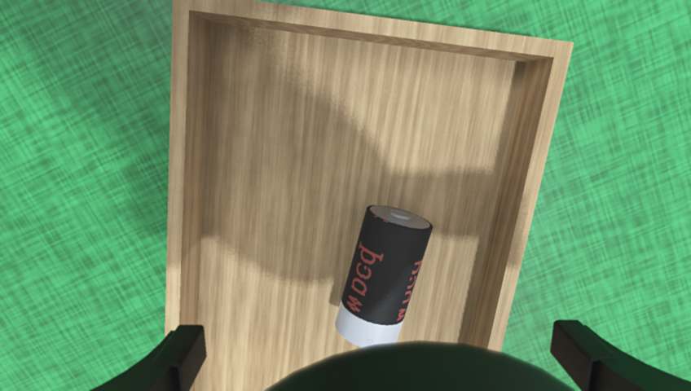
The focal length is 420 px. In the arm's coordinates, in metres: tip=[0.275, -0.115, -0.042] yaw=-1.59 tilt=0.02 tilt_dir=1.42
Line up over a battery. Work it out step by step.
Battery: pixel (382, 275)
Going straight down, the gripper lands at: (371, 275)
Gap right in the picture: about 0.004 m
Gap up in the picture: about 0.000 m
Picture right, in the arm's axes = (cos(yaw), sin(yaw)) = (cos(-1.59), sin(-1.59)) = (-0.019, -1.000)
Picture up, in the arm's axes = (-sin(yaw), cos(yaw)) = (1.000, -0.019)
Move = gap right * picture right + gap up * picture up = 0.004 * (-0.019, -1.000) + 0.000 * (1.000, -0.019) = (0.000, -0.004) m
New position = tip + move = (0.275, -0.115) + (0.000, -0.004) = (0.275, -0.119) m
Distance to move = sqrt(0.000^2 + (-0.004)^2) = 0.004 m
Lined up to begin with (within 0.02 m)? 0.004 < 0.02, so yes
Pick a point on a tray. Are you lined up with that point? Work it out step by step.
Tray: pixel (334, 149)
Going straight down, the gripper lands at: (371, 275)
Gap right in the picture: about -0.013 m
Gap up in the picture: about 0.043 m
Picture right, in the arm's axes = (cos(yaw), sin(yaw)) = (cos(-1.59), sin(-1.59)) = (-0.019, -1.000)
Picture up, in the arm's axes = (-sin(yaw), cos(yaw)) = (1.000, -0.019)
Move = gap right * picture right + gap up * picture up = -0.013 * (-0.019, -1.000) + 0.043 * (1.000, -0.019) = (0.043, 0.012) m
New position = tip + move = (0.275, -0.115) + (0.043, 0.012) = (0.318, -0.103) m
Distance to move = sqrt(0.043^2 + 0.012^2) = 0.045 m
Lined up (within 0.02 m)? 0.045 >= 0.02, so no
